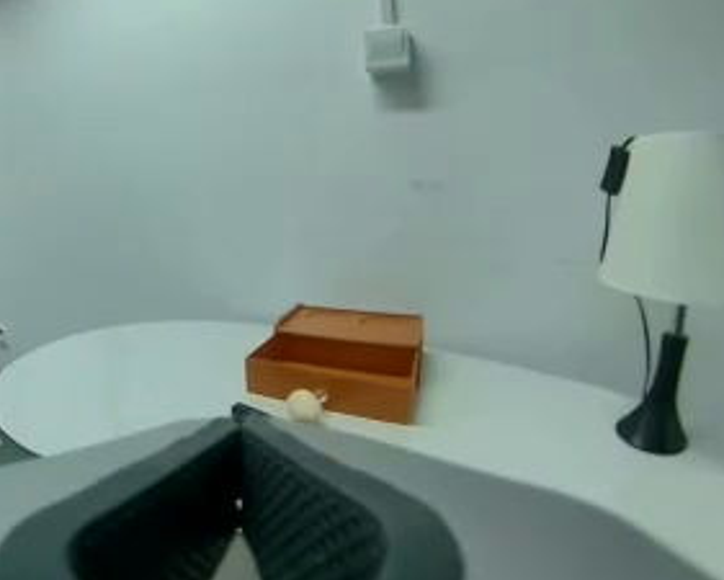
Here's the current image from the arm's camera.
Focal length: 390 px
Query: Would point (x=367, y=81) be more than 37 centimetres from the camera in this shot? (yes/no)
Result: Yes
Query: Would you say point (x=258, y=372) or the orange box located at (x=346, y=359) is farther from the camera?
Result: The orange box located at (x=346, y=359)
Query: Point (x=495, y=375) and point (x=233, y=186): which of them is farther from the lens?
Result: Point (x=233, y=186)
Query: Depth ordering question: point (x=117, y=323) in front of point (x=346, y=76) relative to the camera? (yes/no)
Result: No
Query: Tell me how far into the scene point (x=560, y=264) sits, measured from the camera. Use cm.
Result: Approx. 72.8 centimetres
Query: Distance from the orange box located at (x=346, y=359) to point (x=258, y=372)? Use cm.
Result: Approx. 15.7 centimetres
